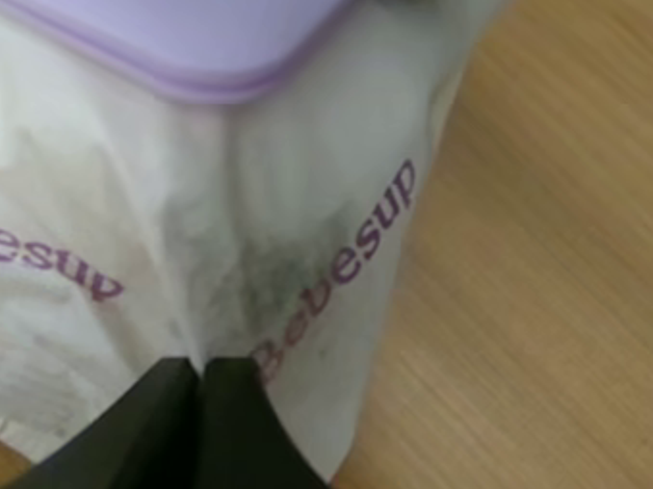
* **the surface at (407, 129) range from camera (centimetres):** 13.6
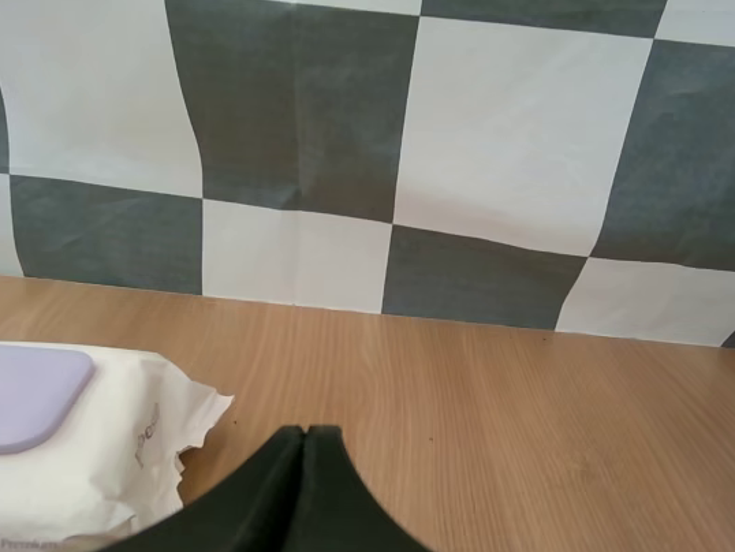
* **the surface at (696, 185) range from camera (centimetres):** 39.0
